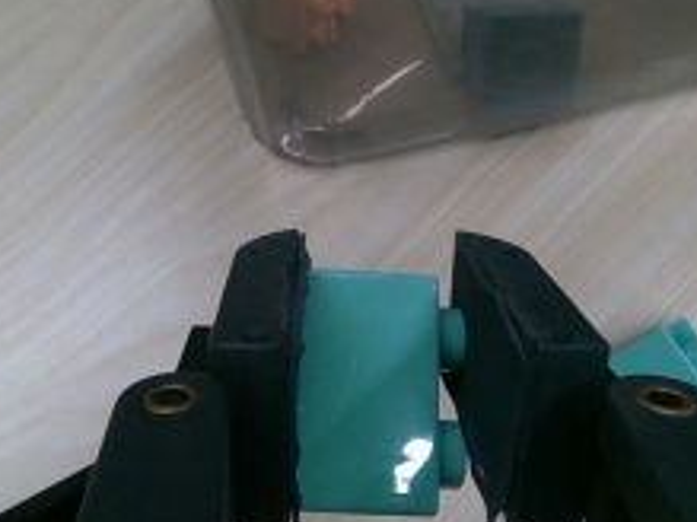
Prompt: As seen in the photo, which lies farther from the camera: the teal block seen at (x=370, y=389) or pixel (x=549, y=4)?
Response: Pixel (x=549, y=4)

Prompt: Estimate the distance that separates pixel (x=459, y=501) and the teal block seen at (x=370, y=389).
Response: 11.8 centimeters

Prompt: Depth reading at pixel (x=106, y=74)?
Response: 24.7 centimeters

